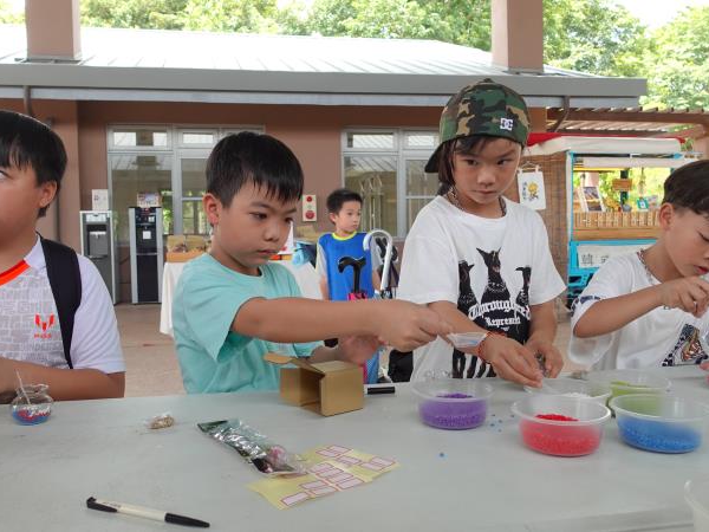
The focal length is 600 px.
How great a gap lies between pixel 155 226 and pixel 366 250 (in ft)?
18.8

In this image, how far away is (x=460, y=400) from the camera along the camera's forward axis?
119cm

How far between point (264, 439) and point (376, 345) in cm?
41

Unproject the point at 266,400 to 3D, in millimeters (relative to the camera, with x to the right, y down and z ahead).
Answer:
(-205, 313, 1395)

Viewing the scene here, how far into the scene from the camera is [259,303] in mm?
1324

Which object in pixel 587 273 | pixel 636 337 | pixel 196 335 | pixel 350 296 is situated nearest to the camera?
pixel 196 335

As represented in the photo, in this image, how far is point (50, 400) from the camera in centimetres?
126

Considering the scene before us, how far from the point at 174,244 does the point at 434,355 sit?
4.69 metres

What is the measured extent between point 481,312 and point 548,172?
5.95m

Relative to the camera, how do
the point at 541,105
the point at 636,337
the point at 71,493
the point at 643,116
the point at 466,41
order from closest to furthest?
the point at 71,493 → the point at 636,337 → the point at 541,105 → the point at 643,116 → the point at 466,41

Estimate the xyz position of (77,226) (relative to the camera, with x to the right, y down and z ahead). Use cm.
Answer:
(-404, -58, 864)

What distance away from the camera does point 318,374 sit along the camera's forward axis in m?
1.31

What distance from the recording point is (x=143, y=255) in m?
9.01

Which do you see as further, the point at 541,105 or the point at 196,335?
the point at 541,105

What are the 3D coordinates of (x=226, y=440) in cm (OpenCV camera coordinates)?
(-23, 32, 109)

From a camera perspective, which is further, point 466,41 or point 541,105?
point 466,41

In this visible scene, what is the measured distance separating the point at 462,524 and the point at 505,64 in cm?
955

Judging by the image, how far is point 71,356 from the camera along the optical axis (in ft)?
5.17

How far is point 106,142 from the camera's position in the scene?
29.3 feet

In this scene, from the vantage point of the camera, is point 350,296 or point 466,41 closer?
point 350,296

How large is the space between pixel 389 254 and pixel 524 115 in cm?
183

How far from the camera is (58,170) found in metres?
1.64

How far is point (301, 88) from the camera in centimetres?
821
